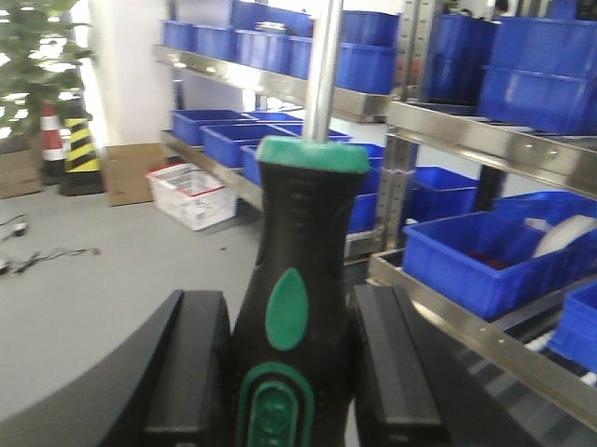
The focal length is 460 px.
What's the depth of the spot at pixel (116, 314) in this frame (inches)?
72.2 in.
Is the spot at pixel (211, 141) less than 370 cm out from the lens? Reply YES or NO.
YES.
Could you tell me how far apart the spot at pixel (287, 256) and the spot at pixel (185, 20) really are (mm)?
3011 mm.
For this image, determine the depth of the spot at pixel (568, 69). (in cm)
131.2 cm.
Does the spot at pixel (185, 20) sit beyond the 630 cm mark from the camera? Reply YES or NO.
NO.
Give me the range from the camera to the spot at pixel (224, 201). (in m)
2.530 m.
